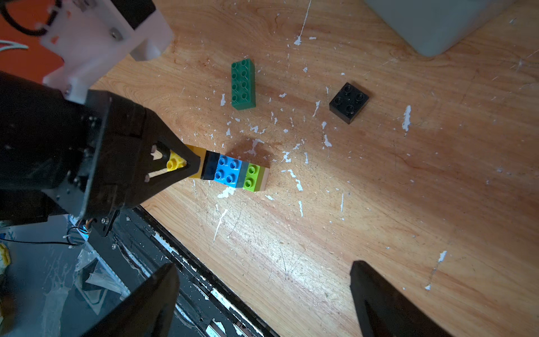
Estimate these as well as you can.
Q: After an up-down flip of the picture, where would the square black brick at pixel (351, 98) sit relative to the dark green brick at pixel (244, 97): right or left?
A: Right
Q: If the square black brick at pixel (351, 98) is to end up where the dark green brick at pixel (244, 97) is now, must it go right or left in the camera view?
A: Left
